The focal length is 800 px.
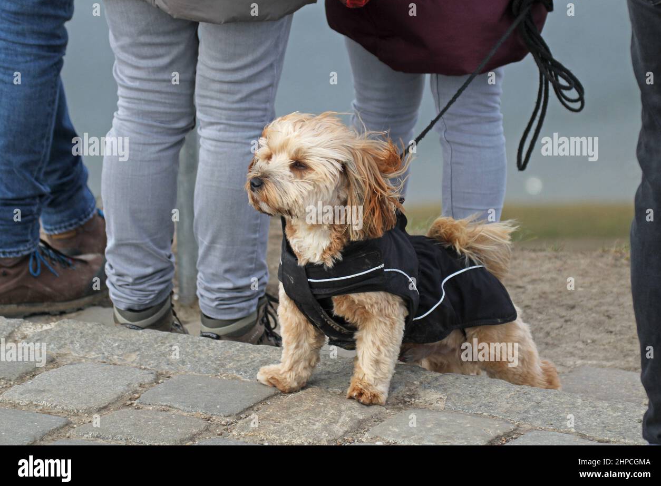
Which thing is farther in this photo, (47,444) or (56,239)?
(56,239)

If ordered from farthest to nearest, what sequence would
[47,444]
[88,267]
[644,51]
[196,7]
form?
[88,267], [196,7], [47,444], [644,51]

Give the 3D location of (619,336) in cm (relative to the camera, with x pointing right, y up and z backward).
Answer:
(144, -46, -399)

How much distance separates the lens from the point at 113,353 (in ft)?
9.29

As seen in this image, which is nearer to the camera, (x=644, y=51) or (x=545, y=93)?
(x=644, y=51)

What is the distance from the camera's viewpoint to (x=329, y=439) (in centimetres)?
216

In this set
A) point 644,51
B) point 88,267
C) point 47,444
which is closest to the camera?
point 644,51

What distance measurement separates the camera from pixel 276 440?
2147 mm

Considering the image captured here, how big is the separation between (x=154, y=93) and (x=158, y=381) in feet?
3.26

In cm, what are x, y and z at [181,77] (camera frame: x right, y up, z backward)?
(-52, 58, -282)

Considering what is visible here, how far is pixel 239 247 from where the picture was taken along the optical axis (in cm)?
292

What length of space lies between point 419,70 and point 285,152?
27.9 inches

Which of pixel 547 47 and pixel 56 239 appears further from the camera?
pixel 56 239

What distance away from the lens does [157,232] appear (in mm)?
3005

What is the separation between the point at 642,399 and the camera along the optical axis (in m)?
3.29

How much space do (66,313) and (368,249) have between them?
6.69ft

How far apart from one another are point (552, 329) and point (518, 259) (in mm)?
1188

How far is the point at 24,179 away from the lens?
3435 mm

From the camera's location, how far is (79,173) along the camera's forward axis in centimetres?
399

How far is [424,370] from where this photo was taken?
8.88 feet

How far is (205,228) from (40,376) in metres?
0.75

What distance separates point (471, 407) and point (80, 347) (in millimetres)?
1413

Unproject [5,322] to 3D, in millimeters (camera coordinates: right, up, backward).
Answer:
(-1261, -308, -3124)
